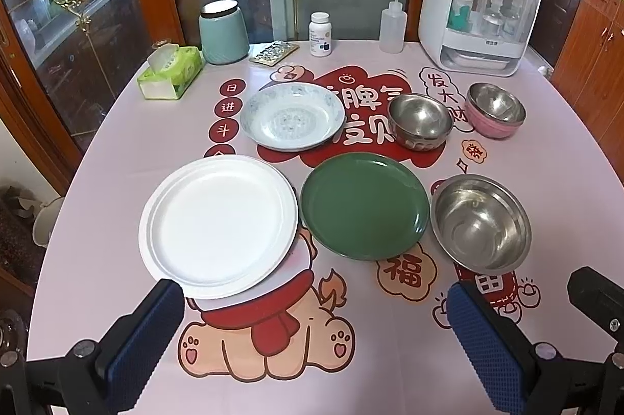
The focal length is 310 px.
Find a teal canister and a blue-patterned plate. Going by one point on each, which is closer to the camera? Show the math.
Teal canister: pixel (223, 32), depth: about 61.5 cm
Blue-patterned plate: pixel (292, 115), depth: about 54.6 cm
Compare the depths: 54.6 < 61.5
Closer to the camera: blue-patterned plate
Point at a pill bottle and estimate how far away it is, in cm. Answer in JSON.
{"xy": [320, 34], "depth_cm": 63.7}
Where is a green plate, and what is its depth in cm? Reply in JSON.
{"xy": [364, 205], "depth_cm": 43.3}
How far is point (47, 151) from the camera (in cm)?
96.2
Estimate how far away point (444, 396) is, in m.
0.281
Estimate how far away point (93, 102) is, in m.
0.893
